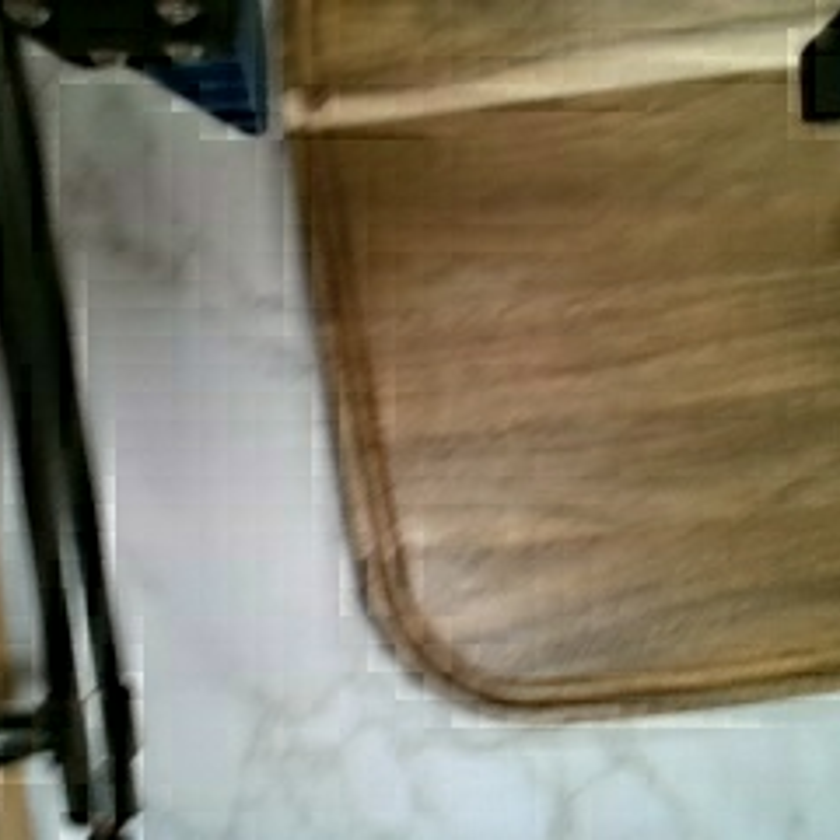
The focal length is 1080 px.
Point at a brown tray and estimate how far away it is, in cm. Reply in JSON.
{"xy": [680, 302], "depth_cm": 38.6}
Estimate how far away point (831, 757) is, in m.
0.389
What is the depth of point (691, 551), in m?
0.379
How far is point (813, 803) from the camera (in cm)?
38.8
